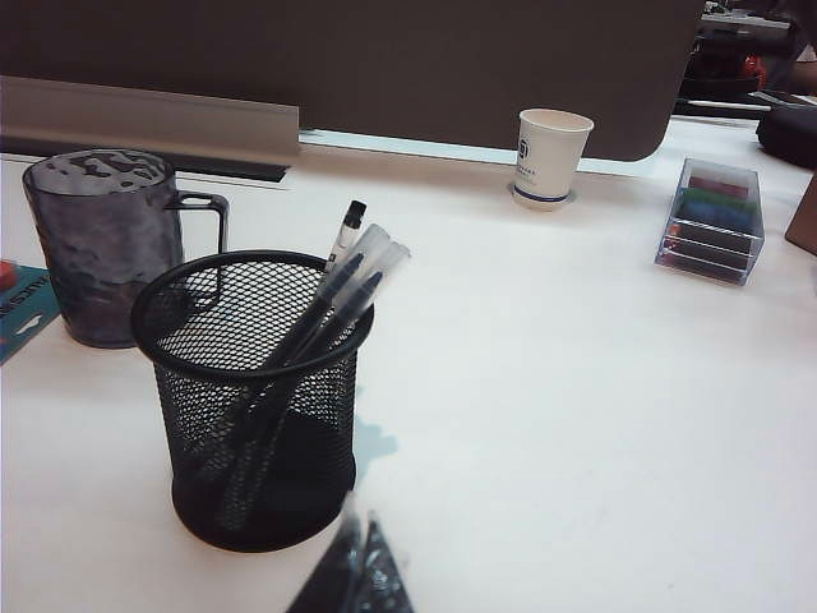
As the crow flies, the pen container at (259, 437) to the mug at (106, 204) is 16.8cm.
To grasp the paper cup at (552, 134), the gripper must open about 5.9cm.
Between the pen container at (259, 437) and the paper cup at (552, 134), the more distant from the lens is the paper cup.
